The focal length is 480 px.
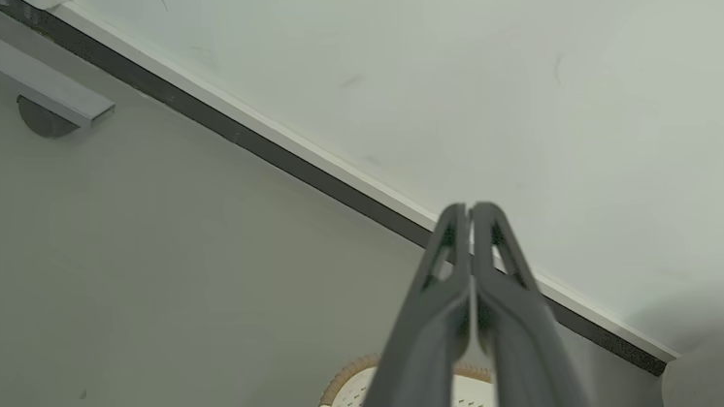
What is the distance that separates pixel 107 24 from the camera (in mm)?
634

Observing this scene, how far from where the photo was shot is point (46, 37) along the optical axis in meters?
0.630

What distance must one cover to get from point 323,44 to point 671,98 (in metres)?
0.414

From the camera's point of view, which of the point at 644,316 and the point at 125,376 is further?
the point at 644,316

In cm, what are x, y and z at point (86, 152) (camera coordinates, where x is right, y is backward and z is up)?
(-30.9, -59.6, 6.1)

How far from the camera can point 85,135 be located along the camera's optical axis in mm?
606

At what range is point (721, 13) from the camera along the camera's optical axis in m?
0.407

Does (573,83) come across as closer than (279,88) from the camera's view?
Yes

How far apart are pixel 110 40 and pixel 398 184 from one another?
41.0 cm

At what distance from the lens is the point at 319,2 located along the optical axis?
1.745ft

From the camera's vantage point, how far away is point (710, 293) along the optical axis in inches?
26.19

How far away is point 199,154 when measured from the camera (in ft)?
2.188

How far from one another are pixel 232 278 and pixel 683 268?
2.045ft

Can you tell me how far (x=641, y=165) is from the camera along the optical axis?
1.810 feet

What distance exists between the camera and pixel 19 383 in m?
0.460

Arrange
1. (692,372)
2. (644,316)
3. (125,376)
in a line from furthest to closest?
1. (644,316)
2. (692,372)
3. (125,376)

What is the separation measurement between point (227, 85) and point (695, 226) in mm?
661

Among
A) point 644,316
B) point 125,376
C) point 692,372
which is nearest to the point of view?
point 125,376

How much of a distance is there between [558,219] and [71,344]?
0.567m

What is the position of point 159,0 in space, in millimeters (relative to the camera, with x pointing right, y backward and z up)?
(-241, -591, 244)

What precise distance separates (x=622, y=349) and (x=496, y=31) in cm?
59.9

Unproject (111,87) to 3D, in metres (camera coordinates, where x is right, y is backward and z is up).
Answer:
(-0.316, -0.653, 0.150)
